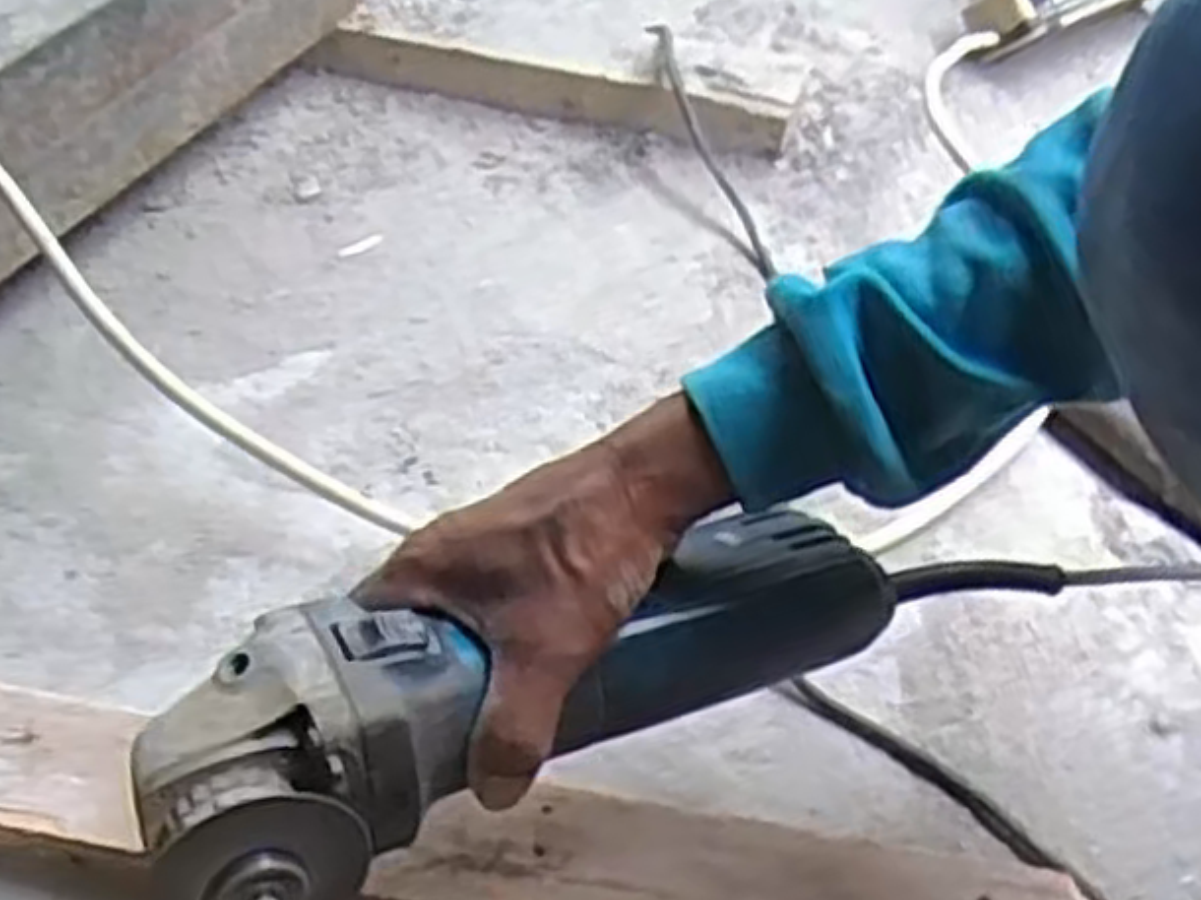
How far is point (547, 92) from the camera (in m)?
0.88
